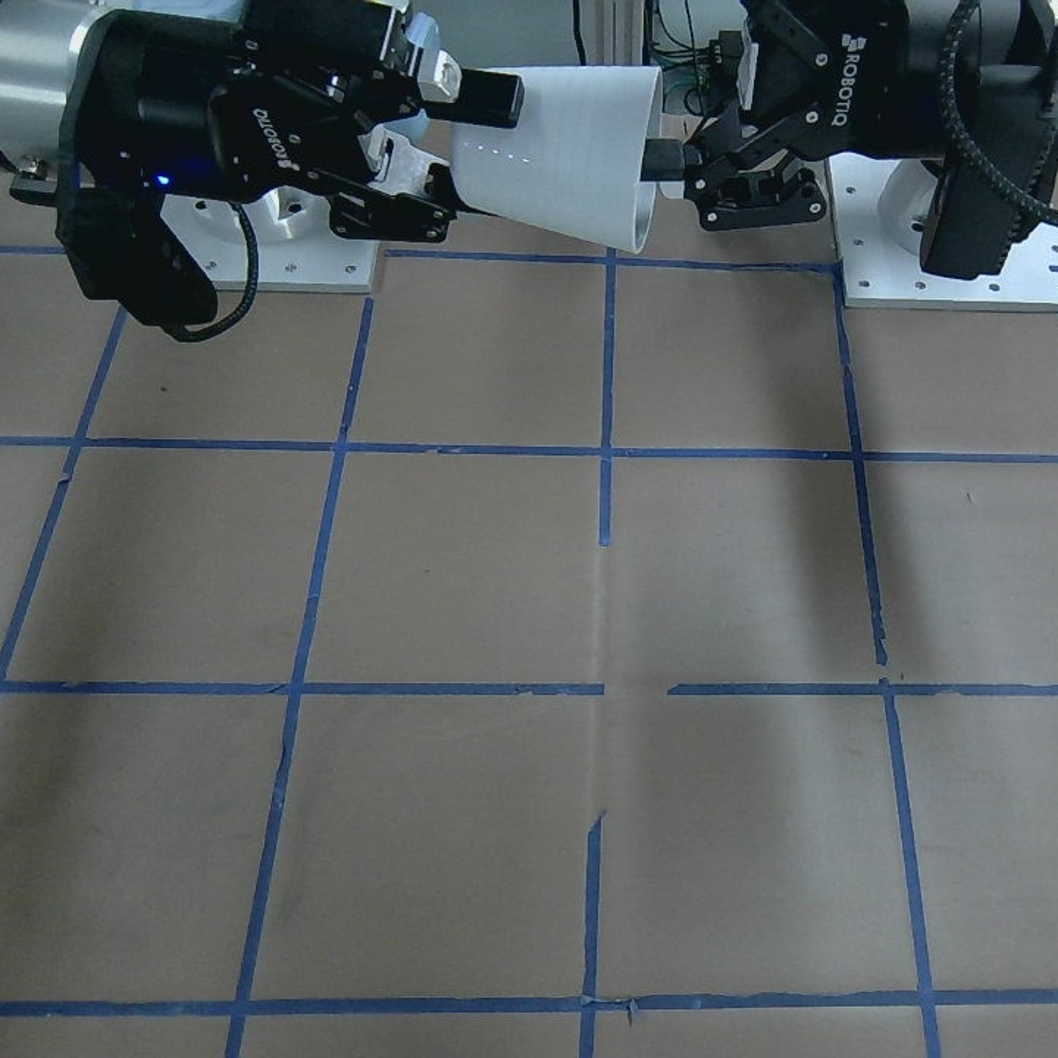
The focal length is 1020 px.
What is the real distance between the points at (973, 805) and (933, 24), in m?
0.610
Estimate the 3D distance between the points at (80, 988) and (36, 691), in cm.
24.3
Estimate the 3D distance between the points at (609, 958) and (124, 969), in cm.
34.6
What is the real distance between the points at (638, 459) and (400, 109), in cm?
55.9
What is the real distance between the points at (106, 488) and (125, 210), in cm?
61.8
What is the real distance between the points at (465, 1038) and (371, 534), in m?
0.423
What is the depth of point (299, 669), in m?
0.849
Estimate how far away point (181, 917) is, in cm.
74.7
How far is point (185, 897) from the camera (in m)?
0.754
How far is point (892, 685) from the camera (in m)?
0.866
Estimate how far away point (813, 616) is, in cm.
89.5
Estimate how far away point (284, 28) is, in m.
0.393
